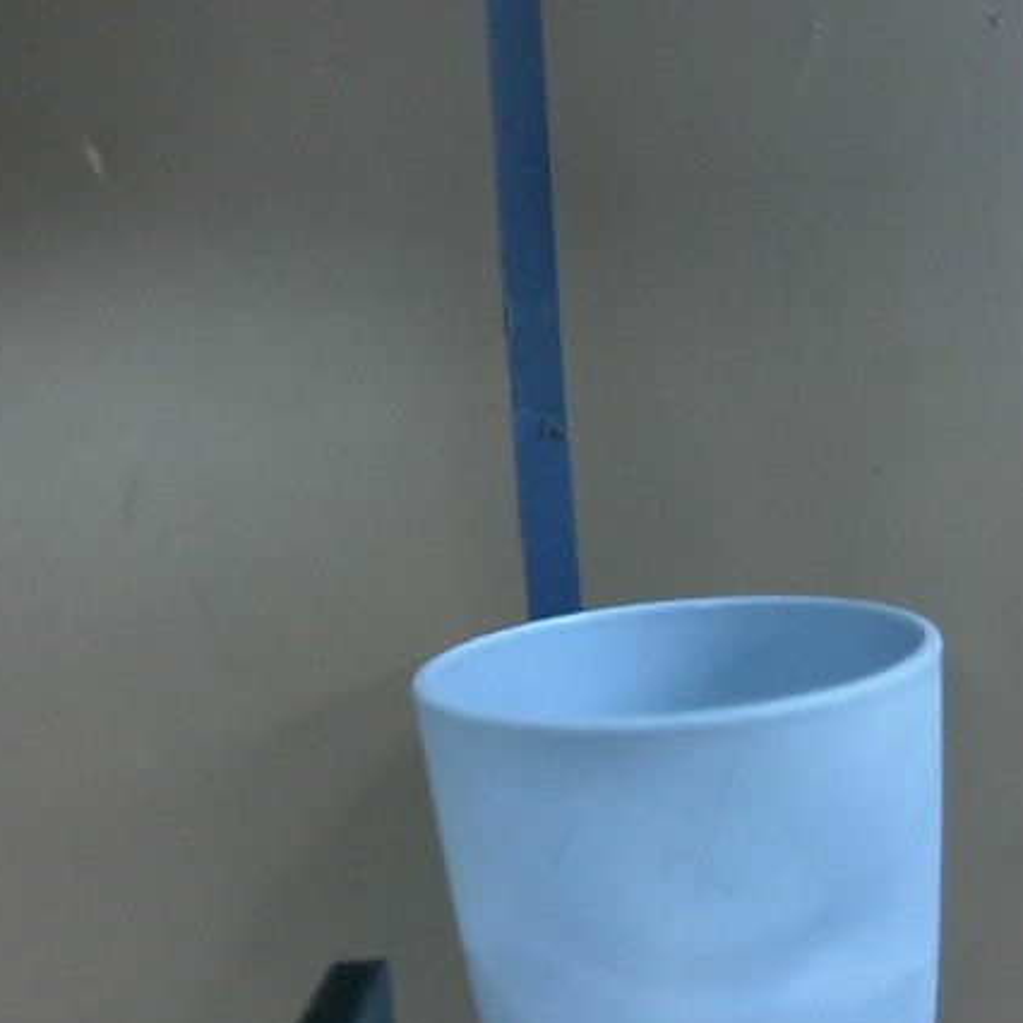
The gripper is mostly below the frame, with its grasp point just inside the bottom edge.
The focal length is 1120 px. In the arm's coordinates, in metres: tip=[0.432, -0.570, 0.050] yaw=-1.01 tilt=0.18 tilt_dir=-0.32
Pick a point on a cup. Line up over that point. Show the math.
Cup: at (688, 791)
Going straight down, the gripper lands at: (723, 978)
Error right in the image ≈ -0.005 m
Error up in the image ≈ 0.028 m
Image right, in the arm's axes = (cos(yaw), sin(yaw)) = (cos(-1.01), sin(-1.01)) = (0.532, -0.847)
Image up, in the arm's axes = (-sin(yaw), cos(yaw)) = (0.847, 0.532)
Move = error right * image right + error up * image up = -0.005 * (0.532, -0.847) + 0.028 * (0.847, 0.532) = (0.021, 0.019) m
Goal = tip + move = (0.432, -0.570) + (0.021, 0.019) = (0.453, -0.551) m
Length of the move = sqrt(0.021^2 + 0.019^2) = 0.028 m
Lined up before the move (within 0.02 m)? 0.028 >= 0.02, so no
